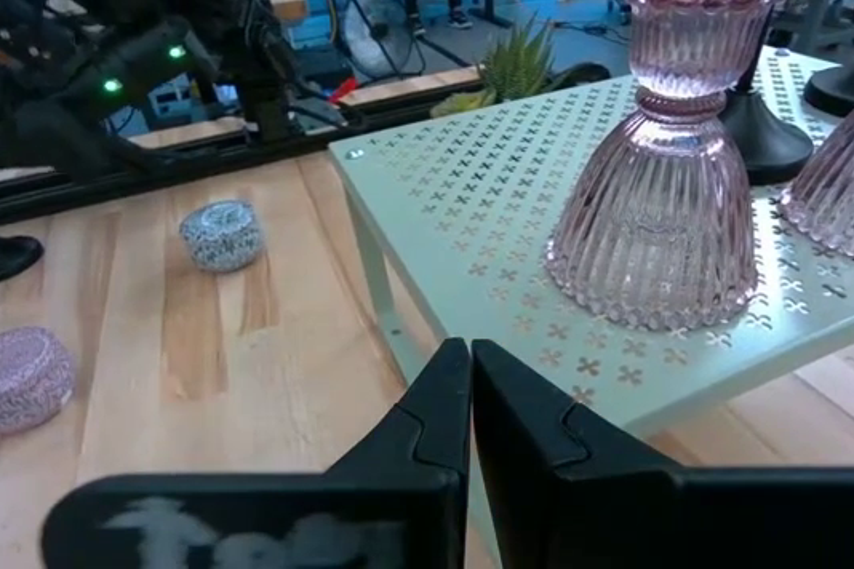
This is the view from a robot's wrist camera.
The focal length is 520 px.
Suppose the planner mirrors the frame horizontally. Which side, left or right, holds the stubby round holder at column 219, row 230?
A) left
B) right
B
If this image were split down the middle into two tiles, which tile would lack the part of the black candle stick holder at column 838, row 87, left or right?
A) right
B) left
B
